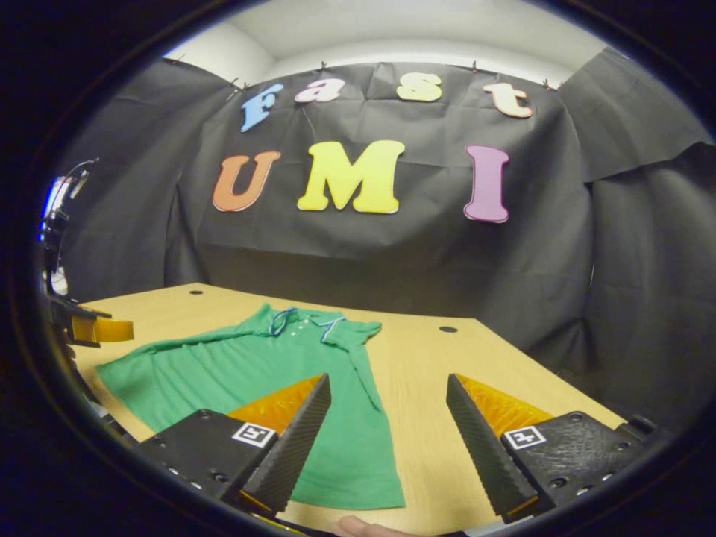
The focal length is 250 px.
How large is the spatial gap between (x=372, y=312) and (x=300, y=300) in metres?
0.258

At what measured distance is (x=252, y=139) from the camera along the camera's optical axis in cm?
88.9

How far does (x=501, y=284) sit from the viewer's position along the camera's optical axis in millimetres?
669

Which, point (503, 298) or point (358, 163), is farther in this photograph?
point (358, 163)

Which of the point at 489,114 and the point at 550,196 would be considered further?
the point at 489,114

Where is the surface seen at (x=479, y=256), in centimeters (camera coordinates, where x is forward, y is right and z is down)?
(68.0, 37.9, -4.6)

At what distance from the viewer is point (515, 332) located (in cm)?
63.7

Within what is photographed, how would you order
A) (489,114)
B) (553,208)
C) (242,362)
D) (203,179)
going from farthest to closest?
(203,179)
(489,114)
(553,208)
(242,362)

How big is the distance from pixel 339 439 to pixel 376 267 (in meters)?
0.589

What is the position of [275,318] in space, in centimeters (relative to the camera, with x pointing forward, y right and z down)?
(54.3, -20.2, 13.3)

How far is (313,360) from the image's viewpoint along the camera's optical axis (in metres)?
0.409

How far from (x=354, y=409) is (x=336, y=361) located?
0.473ft

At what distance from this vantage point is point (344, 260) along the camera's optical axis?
2.478 feet

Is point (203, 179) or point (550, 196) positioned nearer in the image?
point (550, 196)

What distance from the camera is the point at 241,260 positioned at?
830 mm

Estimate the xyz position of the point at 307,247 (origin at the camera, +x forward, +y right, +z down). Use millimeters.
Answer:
(773, -167, -76)

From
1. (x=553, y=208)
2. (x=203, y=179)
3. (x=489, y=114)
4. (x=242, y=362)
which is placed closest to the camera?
(x=242, y=362)

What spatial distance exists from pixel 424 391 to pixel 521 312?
53.6cm

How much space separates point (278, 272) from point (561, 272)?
0.975m

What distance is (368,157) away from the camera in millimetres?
758

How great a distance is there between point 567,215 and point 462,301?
530 millimetres

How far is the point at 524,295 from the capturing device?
631 millimetres

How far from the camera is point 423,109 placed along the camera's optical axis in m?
0.739
